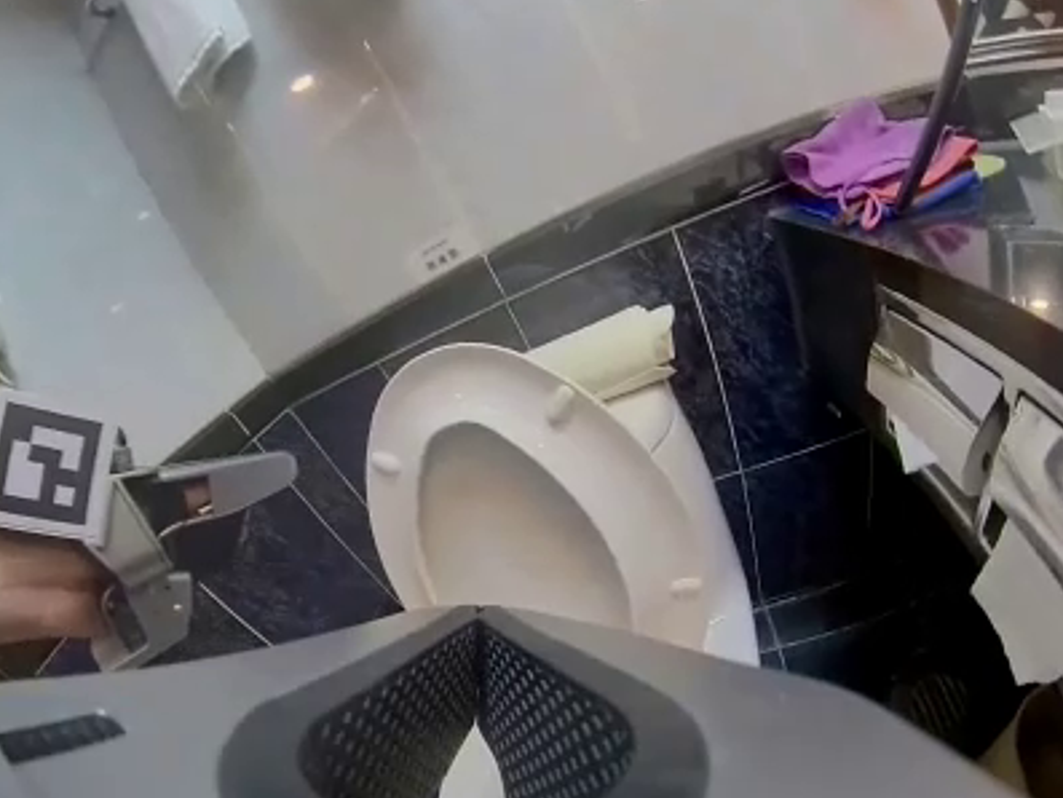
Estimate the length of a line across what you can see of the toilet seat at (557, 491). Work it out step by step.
Actual span ≈ 32.9 cm
Opposite edges: (368, 465), (686, 510)
Span in pixels = √((686 − 368)² + (510 − 465)²) = 321 px
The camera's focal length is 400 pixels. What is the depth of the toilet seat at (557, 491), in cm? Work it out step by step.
Distance from the camera = focal length × actual span / span in pixels = 400 × 32.9 / 321 = 41.0 cm
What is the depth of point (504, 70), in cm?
38.8
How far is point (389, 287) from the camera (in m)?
0.559
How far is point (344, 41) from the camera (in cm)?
39.1
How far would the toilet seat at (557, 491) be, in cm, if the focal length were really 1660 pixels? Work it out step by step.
Distance from the camera = focal length × actual span / span in pixels = 1660 × 32.9 / 321 = 170.1 cm
